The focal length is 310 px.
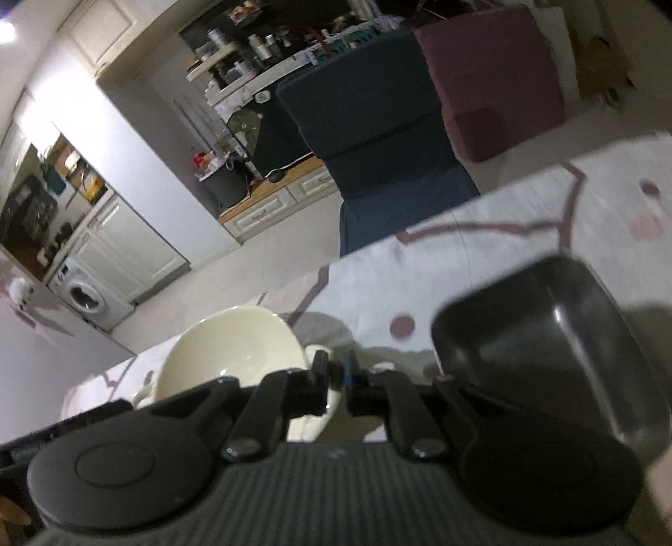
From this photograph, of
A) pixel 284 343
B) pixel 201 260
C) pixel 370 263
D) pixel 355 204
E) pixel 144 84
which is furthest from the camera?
pixel 201 260

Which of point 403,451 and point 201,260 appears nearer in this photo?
point 403,451

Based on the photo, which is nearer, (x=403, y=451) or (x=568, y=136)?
(x=403, y=451)

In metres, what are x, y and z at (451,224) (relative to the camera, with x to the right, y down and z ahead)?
(0.116, -0.064, 0.302)

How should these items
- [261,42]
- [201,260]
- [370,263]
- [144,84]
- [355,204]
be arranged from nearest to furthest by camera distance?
[370,263]
[355,204]
[261,42]
[144,84]
[201,260]

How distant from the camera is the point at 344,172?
83.1cm

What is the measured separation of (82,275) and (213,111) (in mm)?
1797

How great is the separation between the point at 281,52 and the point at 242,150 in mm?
675

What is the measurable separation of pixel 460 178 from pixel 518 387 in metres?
0.68

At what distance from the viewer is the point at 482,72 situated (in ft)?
3.66

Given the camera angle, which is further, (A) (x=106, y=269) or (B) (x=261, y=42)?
(A) (x=106, y=269)

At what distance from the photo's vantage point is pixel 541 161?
4.023ft

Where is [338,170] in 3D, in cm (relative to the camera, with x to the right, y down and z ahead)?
(-0.1, -32.1, 82.5)

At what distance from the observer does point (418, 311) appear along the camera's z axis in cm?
26.9

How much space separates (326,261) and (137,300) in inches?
79.68

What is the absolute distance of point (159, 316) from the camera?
2.06 metres

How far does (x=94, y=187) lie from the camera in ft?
5.31

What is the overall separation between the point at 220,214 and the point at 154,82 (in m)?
1.08

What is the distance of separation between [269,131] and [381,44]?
45.58 inches

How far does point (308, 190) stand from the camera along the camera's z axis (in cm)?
178.1

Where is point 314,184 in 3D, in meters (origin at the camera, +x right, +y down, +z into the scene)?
(-0.140, -0.597, 1.761)

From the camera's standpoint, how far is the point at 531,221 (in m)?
0.26

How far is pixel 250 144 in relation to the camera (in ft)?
5.29
